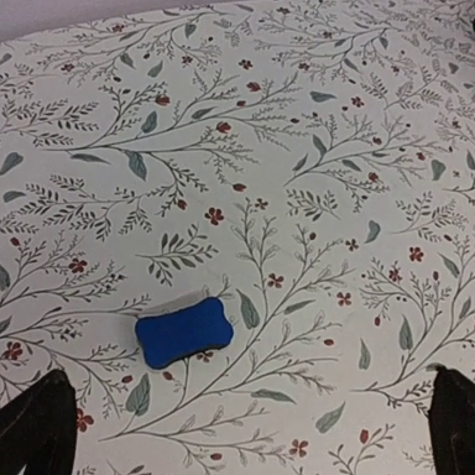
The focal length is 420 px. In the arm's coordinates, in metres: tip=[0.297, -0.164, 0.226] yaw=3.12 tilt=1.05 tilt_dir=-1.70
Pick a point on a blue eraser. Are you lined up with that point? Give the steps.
Blue eraser: at (194, 329)
Spot straight below the gripper: (199, 422)
Error right in the picture ≈ -0.007 m
Error up in the picture ≈ 0.068 m
Picture right, in the arm's axes = (cos(yaw), sin(yaw)) = (cos(3.12), sin(3.12)) = (-1.000, 0.022)
Picture up, in the arm's axes = (-sin(yaw), cos(yaw)) = (-0.022, -1.000)
Move = error right · picture right + error up · picture up = -0.007 · (-1.000, 0.022) + 0.068 · (-0.022, -1.000) = (0.006, -0.068) m
Goal = tip + move = (0.297, -0.164) + (0.006, -0.068) = (0.303, -0.232) m
Length of the move = √(0.006² + (-0.068)²) = 0.068 m
Lined up (within 0.02 m)? 0.068 ≥ 0.02, so no
